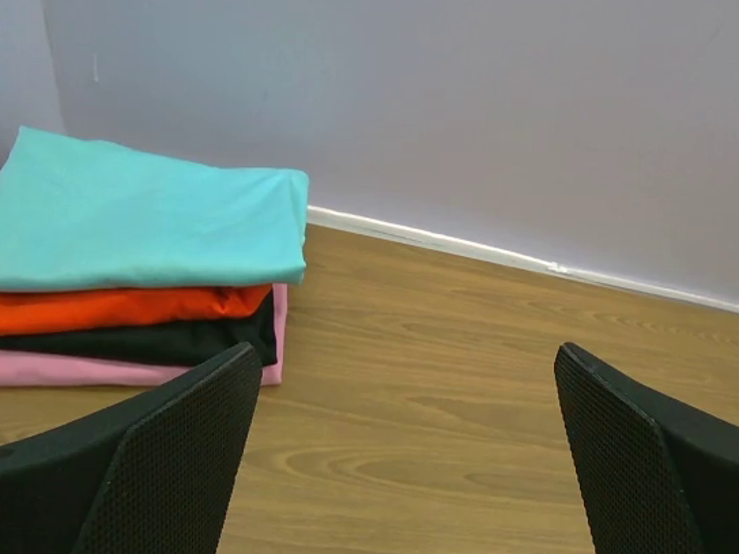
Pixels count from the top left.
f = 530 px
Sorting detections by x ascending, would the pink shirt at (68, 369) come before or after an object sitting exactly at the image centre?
before
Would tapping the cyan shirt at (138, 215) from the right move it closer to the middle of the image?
no
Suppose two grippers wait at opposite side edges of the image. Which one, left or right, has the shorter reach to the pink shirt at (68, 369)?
left
